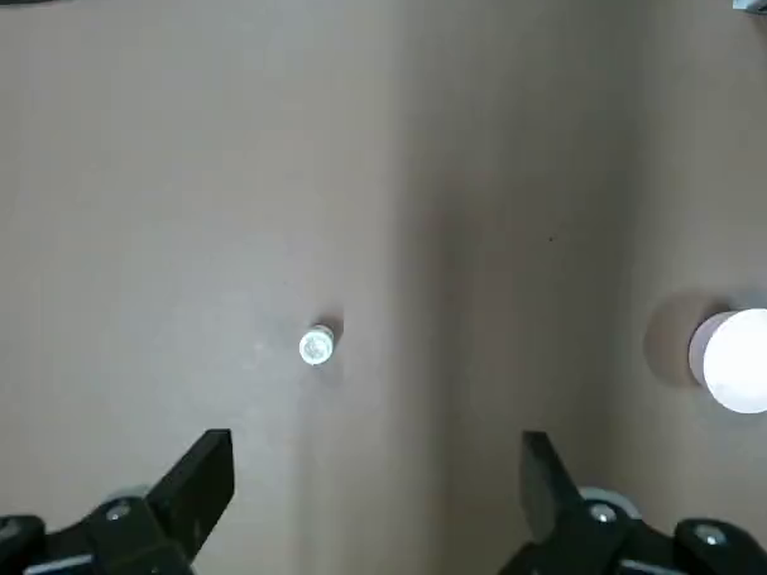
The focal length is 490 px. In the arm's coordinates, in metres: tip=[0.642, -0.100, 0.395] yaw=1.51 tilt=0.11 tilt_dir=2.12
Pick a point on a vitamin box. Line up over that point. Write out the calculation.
Vitamin box: at (316, 348)
Spot straight below the gripper: (372, 301)
Offset right in the picture ≈ -0.058 m
Offset up in the picture ≈ -0.041 m
Picture right, in the arm's axes = (cos(yaw), sin(yaw)) = (cos(1.51), sin(1.51)) = (0.061, 0.998)
Picture up, in the arm's axes = (-sin(yaw), cos(yaw)) = (-0.998, 0.061)
Move = offset right · picture right + offset up · picture up = -0.058 · (0.061, 0.998) + (-0.041) · (-0.998, 0.061) = (0.037, -0.060) m
Target = tip + move = (0.642, -0.100) + (0.037, -0.060) = (0.679, -0.160) m
Distance to move = √(0.037² + (-0.060)²) = 0.070 m
Lined up before moving (within 0.02 m)? 0.070 ≥ 0.02, so no
